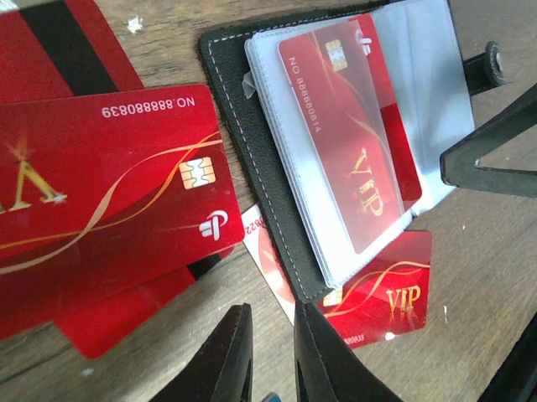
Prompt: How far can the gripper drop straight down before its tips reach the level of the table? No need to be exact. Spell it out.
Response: Twenty-four millimetres.

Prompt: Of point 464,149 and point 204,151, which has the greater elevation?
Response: Point 464,149.

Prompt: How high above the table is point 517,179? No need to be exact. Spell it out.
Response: Forty-two millimetres.

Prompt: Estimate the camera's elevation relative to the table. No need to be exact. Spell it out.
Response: One hundred two millimetres.

